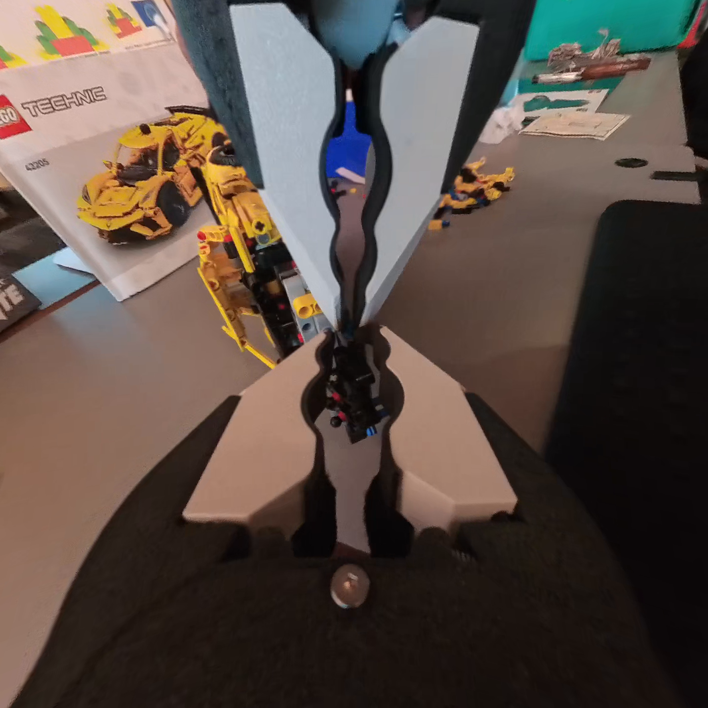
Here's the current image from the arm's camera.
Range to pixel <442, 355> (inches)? 9.5
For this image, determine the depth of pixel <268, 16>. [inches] 3.2
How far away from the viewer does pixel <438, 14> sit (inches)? 3.4
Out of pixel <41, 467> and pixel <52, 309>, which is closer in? pixel <41, 467>
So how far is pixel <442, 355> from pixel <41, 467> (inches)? 11.6
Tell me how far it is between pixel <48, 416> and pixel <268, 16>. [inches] 12.3
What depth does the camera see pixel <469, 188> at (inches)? 16.5
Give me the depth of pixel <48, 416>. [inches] 10.1
